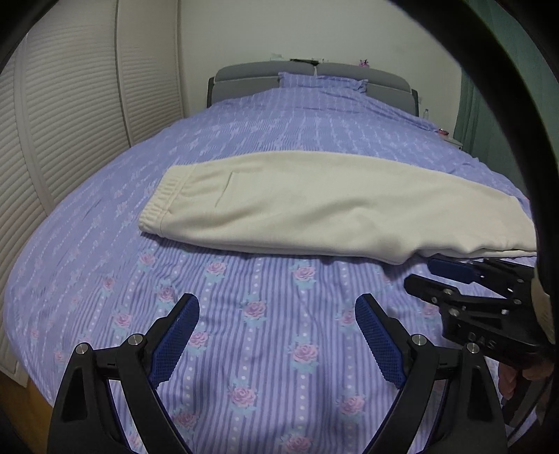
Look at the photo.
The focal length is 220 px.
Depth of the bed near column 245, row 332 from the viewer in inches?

Roughly 7.2 inches from the viewpoint.

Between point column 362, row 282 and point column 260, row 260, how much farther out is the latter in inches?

About 1.4 inches further away.

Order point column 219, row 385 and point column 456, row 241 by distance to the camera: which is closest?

It looks like point column 219, row 385 is nearer.

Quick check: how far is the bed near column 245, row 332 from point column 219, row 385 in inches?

Around 2.3 inches.

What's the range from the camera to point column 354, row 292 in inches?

About 8.0 inches.

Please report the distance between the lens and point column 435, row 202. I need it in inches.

Its depth is about 12.3 inches.

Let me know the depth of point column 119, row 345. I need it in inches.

6.4 inches, roughly.

